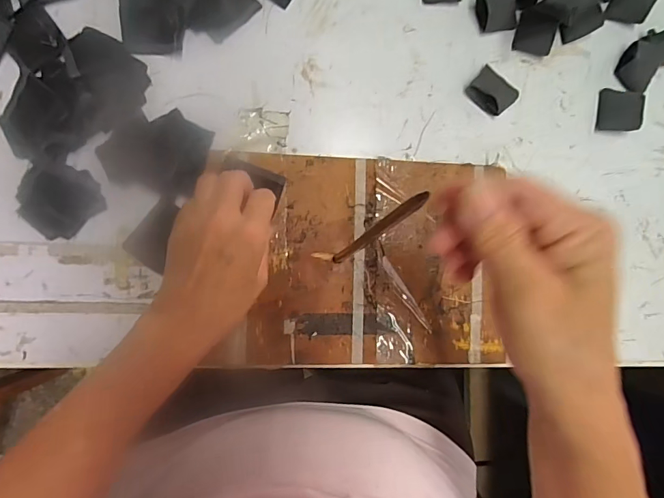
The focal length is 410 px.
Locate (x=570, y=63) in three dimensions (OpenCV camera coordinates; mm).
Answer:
(233, -181, 404)

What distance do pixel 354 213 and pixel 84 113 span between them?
234 millimetres

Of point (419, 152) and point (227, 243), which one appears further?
point (419, 152)

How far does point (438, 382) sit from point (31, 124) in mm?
424

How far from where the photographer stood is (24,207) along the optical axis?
33.1cm

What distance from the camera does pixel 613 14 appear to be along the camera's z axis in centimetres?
40.7

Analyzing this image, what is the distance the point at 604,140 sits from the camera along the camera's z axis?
0.40 metres

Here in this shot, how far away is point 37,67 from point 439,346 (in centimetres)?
40.8

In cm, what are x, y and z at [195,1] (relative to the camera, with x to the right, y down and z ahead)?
(-11.6, -21.0, 35.0)

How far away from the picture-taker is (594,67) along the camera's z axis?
0.41 m

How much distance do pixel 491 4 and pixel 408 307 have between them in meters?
0.28

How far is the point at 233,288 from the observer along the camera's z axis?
10.69 inches

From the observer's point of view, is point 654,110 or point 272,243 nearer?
point 272,243

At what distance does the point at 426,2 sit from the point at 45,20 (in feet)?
1.09

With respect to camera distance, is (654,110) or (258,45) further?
(654,110)

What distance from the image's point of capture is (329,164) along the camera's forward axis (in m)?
0.36

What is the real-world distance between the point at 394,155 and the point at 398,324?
152mm

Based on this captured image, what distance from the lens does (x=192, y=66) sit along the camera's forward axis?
0.36 m

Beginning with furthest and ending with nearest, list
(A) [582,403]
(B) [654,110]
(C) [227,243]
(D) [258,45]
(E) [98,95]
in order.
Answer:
1. (B) [654,110]
2. (D) [258,45]
3. (E) [98,95]
4. (C) [227,243]
5. (A) [582,403]

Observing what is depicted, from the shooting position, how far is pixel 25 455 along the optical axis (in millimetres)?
230

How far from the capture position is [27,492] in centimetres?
22.6

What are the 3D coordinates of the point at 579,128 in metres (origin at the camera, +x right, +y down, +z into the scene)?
(0.241, -0.117, 0.401)

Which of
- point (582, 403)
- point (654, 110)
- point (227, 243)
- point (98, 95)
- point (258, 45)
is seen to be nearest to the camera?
point (582, 403)
